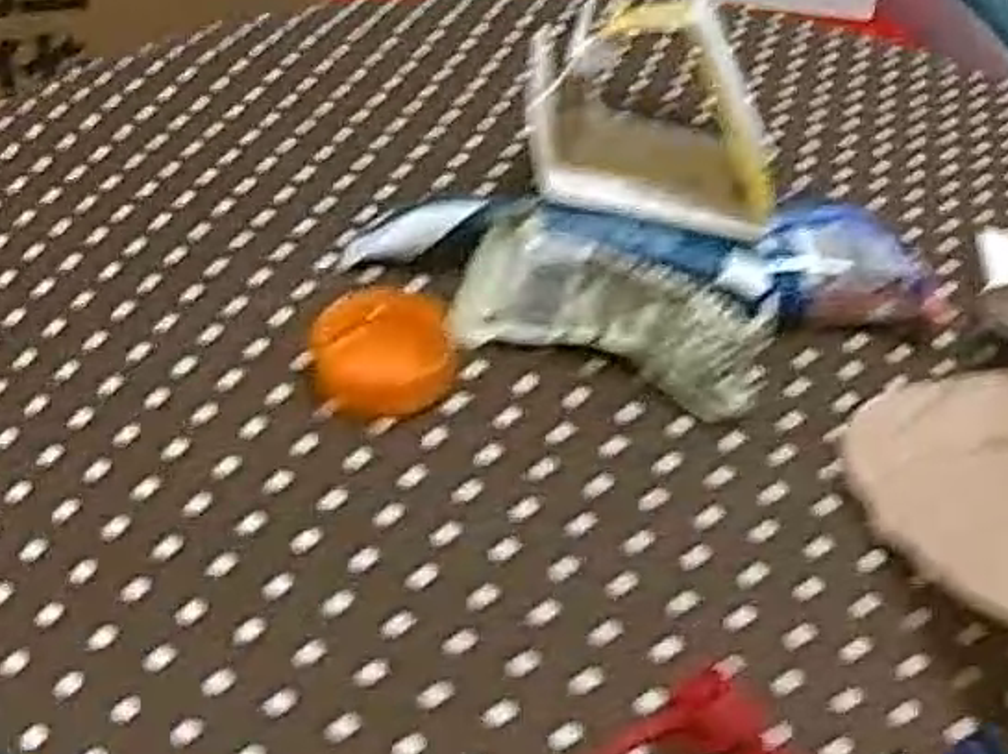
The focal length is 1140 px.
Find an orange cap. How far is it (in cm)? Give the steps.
Location: (378, 346)
Edge pixels: (313, 365), (452, 342)
Size in pixels = √((452 - 313)² + (365 - 342)²) = 141 px
Physical size ≈ 3.1 cm
Distance = focal length × physical size / size in pixels = 1140 × 3.1 / 141 = 25.1 cm
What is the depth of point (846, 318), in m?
0.27
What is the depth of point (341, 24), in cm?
37.2
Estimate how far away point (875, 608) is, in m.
0.22
